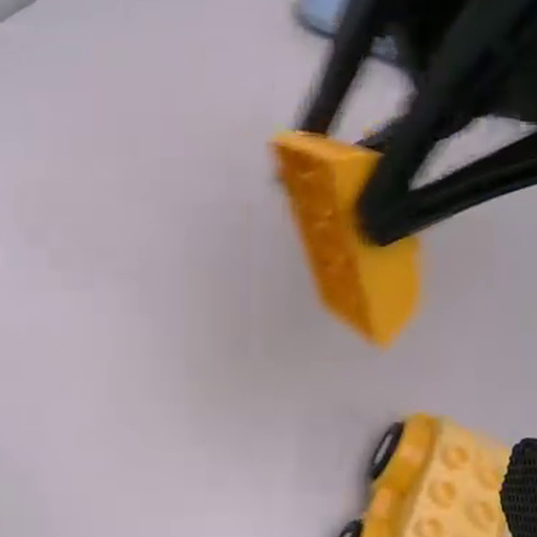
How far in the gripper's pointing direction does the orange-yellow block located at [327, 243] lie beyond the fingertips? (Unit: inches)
about 2.5 inches
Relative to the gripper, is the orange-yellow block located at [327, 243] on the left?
no
